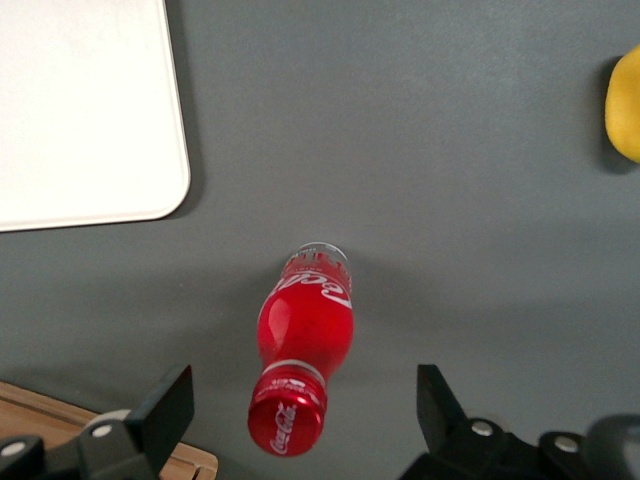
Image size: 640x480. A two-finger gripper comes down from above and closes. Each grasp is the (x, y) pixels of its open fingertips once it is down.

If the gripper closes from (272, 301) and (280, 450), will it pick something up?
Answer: Yes

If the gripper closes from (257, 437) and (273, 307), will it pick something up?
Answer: Yes

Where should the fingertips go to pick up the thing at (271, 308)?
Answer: [[219, 338], [372, 401]]

